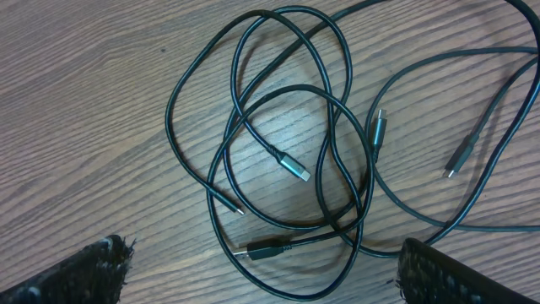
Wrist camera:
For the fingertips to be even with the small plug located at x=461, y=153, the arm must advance 4.9 inches.
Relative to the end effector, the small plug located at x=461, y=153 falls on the right.
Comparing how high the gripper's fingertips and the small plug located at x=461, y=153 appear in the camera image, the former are lower.
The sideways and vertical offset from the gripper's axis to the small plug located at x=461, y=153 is 6.1 inches right and 0.8 inches down.
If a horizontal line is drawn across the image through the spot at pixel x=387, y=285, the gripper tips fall above it.
